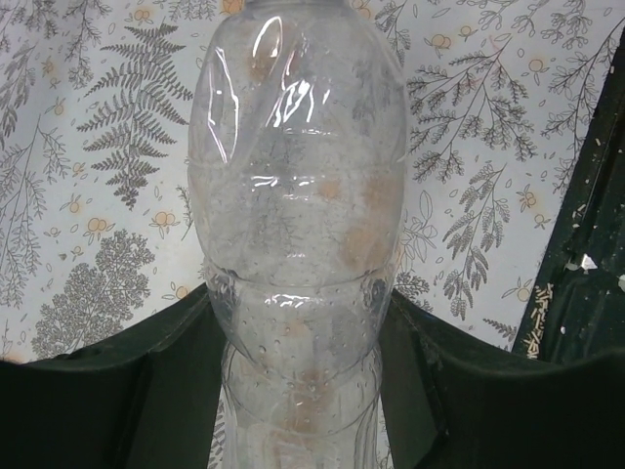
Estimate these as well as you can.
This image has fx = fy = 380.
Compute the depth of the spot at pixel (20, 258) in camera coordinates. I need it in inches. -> Estimated at 12.5 in.
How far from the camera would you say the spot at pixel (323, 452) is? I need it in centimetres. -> 10.3 cm or so.
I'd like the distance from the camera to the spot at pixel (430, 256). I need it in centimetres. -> Its depth is about 26.4 cm.
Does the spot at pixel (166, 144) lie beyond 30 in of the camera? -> No
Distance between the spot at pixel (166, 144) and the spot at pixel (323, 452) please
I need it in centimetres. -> They're about 26.8 cm apart.
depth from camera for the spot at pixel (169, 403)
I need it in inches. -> The camera is 3.2 in from the spot at pixel (169, 403).
